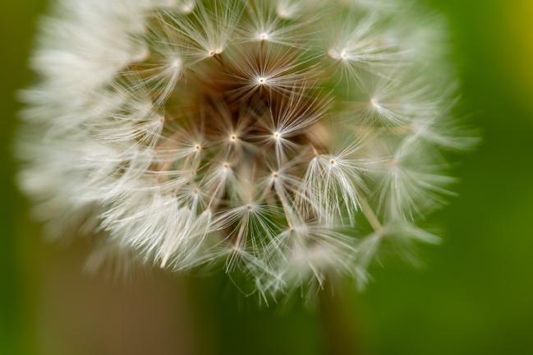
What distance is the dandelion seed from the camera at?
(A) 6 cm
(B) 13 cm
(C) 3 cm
(A)
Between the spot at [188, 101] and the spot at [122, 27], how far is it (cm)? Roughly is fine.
1 cm
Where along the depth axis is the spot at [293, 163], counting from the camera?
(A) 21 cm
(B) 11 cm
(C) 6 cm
(C)
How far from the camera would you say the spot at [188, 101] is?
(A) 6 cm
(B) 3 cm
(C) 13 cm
(A)
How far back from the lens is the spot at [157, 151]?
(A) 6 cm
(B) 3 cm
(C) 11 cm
(A)
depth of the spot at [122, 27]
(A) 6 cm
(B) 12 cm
(A)
